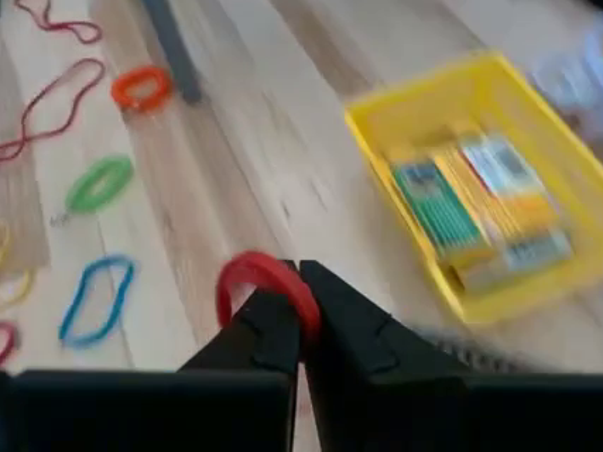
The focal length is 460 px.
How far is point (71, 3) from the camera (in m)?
0.51
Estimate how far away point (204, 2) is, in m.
0.47
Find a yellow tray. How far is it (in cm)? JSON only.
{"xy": [478, 93], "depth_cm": 32.1}
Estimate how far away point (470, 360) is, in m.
0.23
